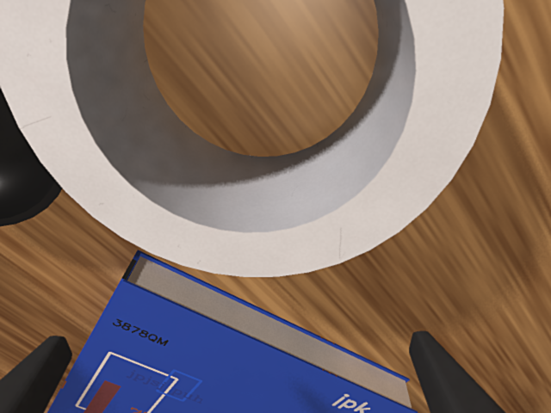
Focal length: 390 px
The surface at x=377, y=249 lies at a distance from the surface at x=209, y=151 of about 83 millimetres.
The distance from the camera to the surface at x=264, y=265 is 113 millimetres.
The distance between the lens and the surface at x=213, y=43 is 126 millimetres.
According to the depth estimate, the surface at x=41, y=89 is 88 millimetres from the camera.
